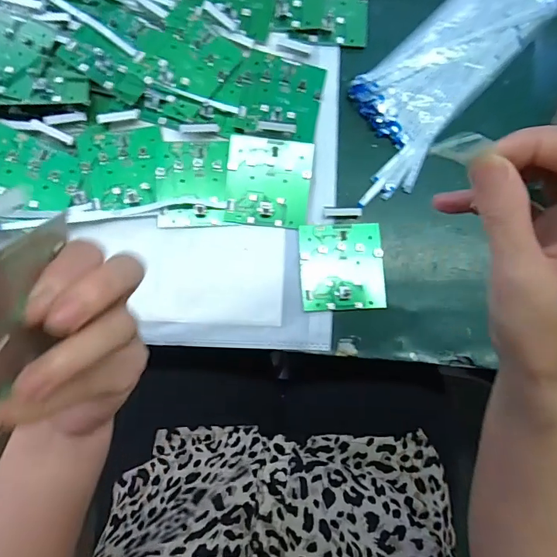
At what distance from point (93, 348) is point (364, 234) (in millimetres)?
290

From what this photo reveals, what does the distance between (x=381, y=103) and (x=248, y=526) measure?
1.220 feet

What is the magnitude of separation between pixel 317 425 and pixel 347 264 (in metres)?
0.245

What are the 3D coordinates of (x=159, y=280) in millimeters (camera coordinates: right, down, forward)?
(-109, 2, 409)

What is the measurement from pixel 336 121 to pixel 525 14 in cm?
21.6

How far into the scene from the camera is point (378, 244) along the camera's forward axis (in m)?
0.416

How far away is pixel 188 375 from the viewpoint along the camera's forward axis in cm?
59.4

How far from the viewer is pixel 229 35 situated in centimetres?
42.2

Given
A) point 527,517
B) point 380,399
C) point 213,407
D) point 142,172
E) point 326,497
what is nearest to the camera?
point 527,517

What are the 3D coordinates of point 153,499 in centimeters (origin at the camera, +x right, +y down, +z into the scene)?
(-11.4, 20.3, 40.3)

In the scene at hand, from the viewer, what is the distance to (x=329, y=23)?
434mm

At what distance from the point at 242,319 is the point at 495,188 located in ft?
0.844

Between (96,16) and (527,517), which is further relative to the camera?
(96,16)

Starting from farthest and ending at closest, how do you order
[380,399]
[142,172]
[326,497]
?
[380,399], [142,172], [326,497]

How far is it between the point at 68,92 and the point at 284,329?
282 millimetres

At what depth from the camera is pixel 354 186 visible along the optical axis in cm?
42.4

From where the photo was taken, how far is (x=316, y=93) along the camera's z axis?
434mm

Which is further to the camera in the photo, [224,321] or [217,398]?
[217,398]

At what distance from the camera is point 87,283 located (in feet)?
0.588

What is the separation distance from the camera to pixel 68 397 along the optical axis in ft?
0.632

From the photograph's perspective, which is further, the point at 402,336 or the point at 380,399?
the point at 380,399

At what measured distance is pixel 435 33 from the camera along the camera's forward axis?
1.443 ft

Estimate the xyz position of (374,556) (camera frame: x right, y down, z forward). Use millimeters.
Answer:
(76, 221, 348)
